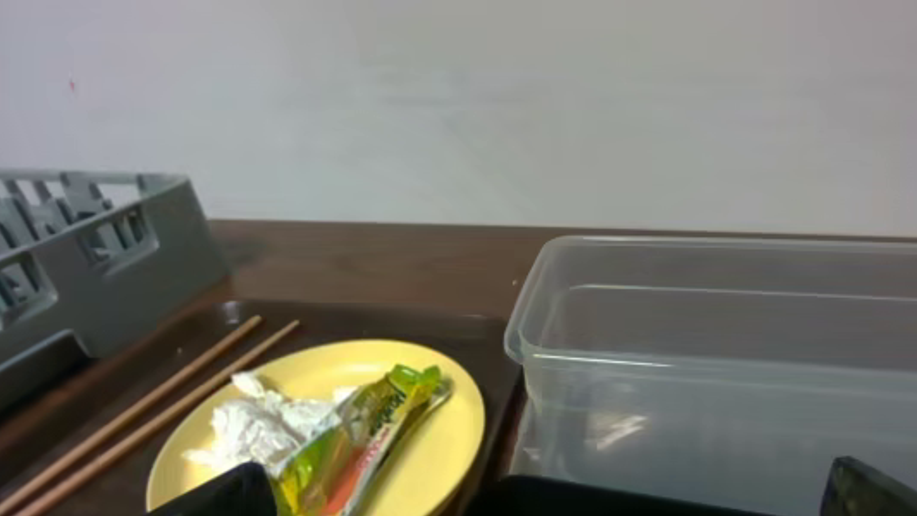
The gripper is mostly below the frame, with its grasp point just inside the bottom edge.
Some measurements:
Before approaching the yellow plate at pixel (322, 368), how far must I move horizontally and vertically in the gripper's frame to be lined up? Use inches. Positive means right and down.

(-6.1, 5.3)

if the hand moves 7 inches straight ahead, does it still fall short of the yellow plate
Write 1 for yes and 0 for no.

1

